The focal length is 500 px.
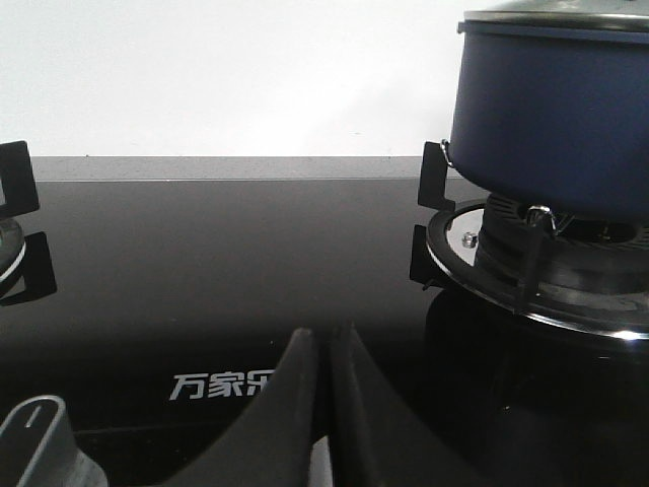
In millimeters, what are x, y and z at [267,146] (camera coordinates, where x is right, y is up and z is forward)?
(-63, 83, 542)

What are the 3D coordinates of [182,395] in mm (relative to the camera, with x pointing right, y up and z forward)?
(-61, -74, 215)

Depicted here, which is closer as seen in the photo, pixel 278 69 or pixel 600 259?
pixel 600 259

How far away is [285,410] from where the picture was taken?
79mm

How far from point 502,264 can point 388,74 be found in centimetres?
29.9

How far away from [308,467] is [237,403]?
155mm

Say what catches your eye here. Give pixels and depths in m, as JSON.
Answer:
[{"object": "control knob", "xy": [35, 437], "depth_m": 0.137}, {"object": "metal-rimmed lid", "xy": [553, 20], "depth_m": 0.217}, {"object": "pot", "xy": [553, 113], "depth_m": 0.230}]

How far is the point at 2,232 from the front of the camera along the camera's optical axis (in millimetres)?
324

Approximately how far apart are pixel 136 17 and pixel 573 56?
15.91 inches

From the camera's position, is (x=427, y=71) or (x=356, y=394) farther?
(x=427, y=71)

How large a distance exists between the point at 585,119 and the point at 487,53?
6.0 centimetres

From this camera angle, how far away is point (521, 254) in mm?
278

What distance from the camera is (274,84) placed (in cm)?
51.7

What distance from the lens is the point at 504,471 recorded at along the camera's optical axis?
7.33 inches

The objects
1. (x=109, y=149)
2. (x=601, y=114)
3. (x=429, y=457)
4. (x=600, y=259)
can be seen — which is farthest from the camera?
(x=109, y=149)

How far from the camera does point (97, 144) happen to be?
1.699 feet

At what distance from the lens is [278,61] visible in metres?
0.509

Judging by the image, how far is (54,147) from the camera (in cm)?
51.3
